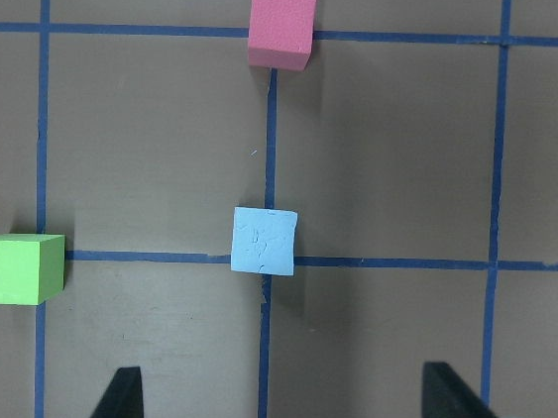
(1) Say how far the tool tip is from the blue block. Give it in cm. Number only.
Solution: 27
